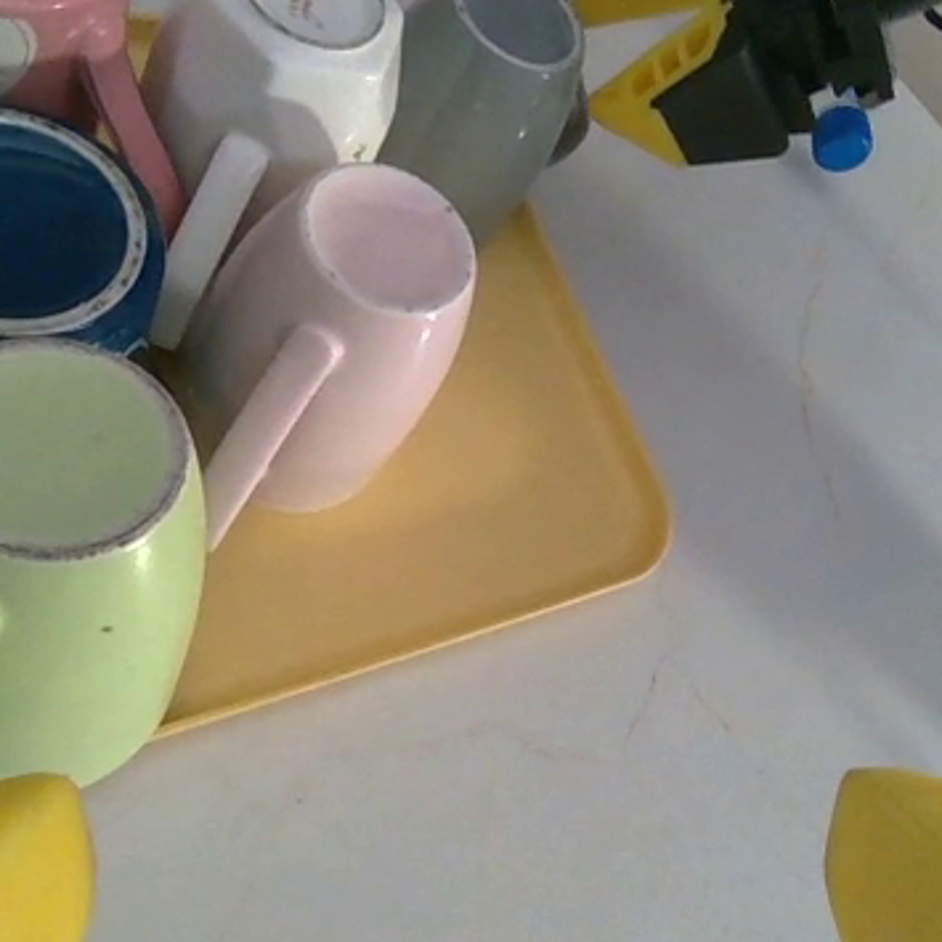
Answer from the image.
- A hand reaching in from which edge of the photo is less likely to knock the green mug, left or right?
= right
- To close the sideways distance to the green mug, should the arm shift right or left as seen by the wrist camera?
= left
